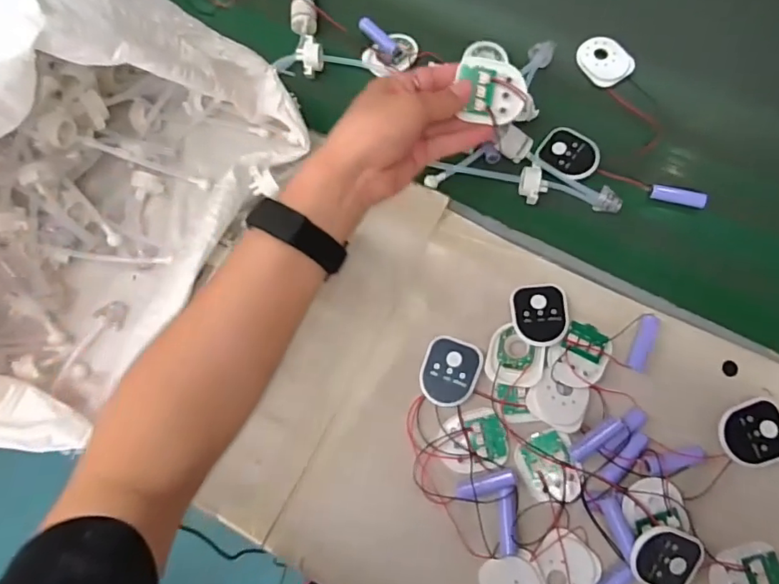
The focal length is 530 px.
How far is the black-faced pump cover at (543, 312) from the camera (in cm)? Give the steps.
Edge pixels: (540, 285), (540, 346)
Actual span ≈ 5.4 cm
Span in the image = 346 - 285 = 61 px
Distance from the camera = focal length × actual span / span in the image = 530 × 5.4 / 61 = 46.9 cm
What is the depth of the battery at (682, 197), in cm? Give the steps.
Edge pixels: (649, 192), (707, 203)
Actual span ≈ 5.6 cm
Span in the image = √((707 - 649)² + (203 - 192)²) = 59 px
Distance from the camera = focal length × actual span / span in the image = 530 × 5.6 / 59 = 50.3 cm
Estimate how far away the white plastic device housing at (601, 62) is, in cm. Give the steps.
Edge pixels: (583, 42), (623, 81)
Actual span ≈ 5.9 cm
Span in the image = √((623 - 583)² + (81 - 42)²) = 56 px
Distance from the camera = focal length × actual span / span in the image = 530 × 5.9 / 56 = 55.8 cm
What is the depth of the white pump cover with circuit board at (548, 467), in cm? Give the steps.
Edge pixels: (548, 429), (548, 502)
Actual span ≈ 6.0 cm
Span in the image = 502 - 429 = 73 px
Distance from the camera = focal length × actual span / span in the image = 530 × 6.0 / 73 = 43.6 cm
